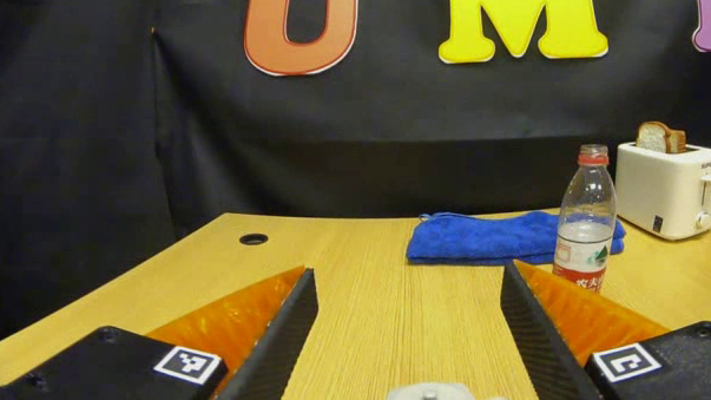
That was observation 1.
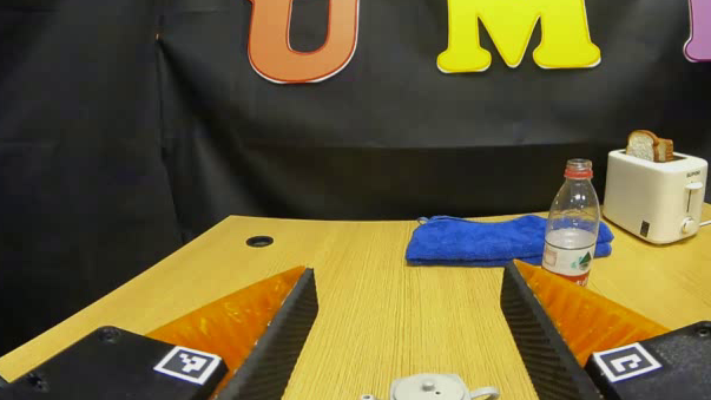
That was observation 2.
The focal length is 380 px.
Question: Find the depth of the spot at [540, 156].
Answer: 682 mm

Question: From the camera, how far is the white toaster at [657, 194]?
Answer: 462 mm

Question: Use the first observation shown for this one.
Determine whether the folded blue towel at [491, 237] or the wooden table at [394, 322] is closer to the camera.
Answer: the wooden table

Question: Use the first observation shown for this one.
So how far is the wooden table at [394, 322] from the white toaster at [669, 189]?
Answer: 453 mm

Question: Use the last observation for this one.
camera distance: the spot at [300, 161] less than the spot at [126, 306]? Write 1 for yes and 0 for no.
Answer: 0

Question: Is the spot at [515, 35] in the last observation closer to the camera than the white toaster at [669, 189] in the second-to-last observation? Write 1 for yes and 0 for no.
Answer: 0

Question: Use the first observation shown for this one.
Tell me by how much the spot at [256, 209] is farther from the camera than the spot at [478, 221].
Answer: 228 mm

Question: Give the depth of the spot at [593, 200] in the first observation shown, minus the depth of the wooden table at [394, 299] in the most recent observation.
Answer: -214 mm

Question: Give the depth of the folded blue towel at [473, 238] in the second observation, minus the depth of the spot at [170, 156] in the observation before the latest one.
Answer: -215 mm

